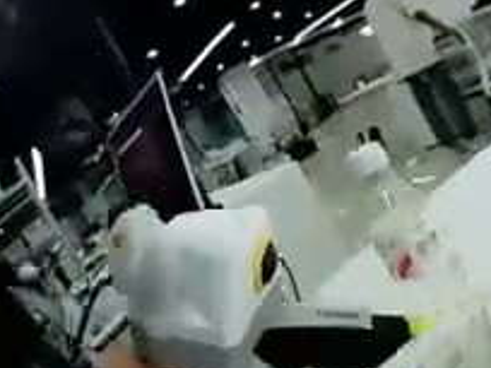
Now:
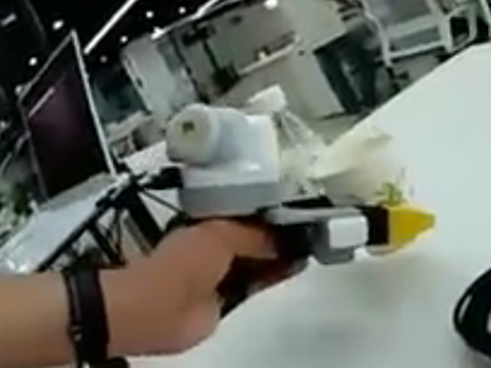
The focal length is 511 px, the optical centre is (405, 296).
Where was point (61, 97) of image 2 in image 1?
[149, 135]
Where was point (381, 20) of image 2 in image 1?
[479, 48]
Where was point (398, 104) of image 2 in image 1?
out of view
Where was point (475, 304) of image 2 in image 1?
out of view
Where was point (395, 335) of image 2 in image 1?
out of view
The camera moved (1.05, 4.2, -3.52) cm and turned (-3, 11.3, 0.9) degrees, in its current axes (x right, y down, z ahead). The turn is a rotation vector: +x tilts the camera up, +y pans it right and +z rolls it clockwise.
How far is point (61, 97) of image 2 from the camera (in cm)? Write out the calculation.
Same point in image 1: (149, 135)
Lens distortion: too large to triangulate
Depth by eye: about 61.4 cm
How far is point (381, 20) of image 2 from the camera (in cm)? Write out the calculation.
Same point in image 1: (479, 48)
Lens distortion: too large to triangulate
Depth by eye: about 276.1 cm
